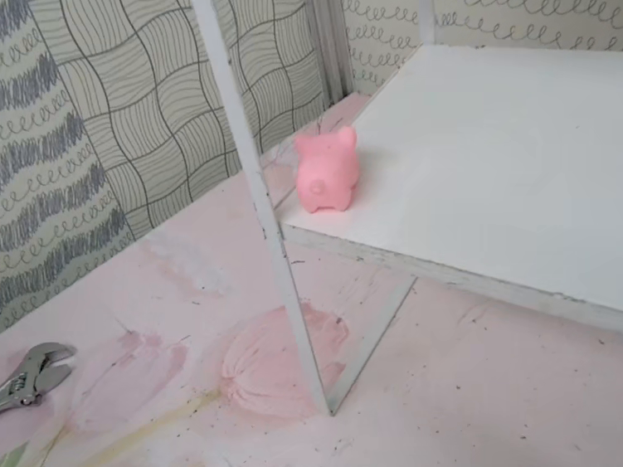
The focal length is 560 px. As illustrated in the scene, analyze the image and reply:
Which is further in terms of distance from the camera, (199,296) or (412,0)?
(412,0)

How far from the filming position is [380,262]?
260 millimetres

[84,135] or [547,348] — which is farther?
[84,135]

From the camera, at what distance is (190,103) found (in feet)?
2.118

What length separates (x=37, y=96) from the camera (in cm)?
52.4

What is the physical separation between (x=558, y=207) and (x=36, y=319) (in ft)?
1.556

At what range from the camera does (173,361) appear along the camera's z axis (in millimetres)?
453

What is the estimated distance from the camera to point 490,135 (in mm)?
306

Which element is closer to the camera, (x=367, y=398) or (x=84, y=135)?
(x=367, y=398)

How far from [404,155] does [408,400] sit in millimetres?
167

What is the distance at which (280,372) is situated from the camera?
0.425 metres

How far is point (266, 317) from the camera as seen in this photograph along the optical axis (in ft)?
1.542

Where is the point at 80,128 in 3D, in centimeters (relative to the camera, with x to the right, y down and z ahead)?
(-23.6, -9.8, 56.2)

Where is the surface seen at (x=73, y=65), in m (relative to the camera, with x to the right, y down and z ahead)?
(-0.232, -0.151, 0.539)

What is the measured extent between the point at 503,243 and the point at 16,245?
0.494m

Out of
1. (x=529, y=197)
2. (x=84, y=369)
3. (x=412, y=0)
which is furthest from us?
(x=412, y=0)

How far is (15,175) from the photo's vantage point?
53.2cm

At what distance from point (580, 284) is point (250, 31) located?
0.544 m

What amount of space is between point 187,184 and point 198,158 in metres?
0.033

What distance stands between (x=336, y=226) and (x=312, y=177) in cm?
2.5

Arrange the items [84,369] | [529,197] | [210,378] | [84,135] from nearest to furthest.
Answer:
[529,197], [210,378], [84,369], [84,135]

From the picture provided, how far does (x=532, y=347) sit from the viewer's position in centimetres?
39.9

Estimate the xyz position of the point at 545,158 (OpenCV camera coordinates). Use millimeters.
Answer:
(115, -34, 281)
